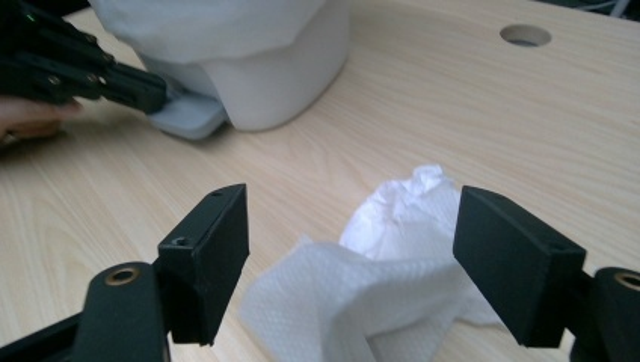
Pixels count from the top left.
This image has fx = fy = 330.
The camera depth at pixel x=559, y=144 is 247 mm.
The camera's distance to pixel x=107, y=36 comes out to 442 mm.
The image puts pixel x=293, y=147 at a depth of 271 mm.
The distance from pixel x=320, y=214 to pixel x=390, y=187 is 52 mm.
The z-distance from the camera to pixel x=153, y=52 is 222 mm.
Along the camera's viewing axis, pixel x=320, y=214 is 226 mm out.
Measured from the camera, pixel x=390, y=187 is 203 mm away.
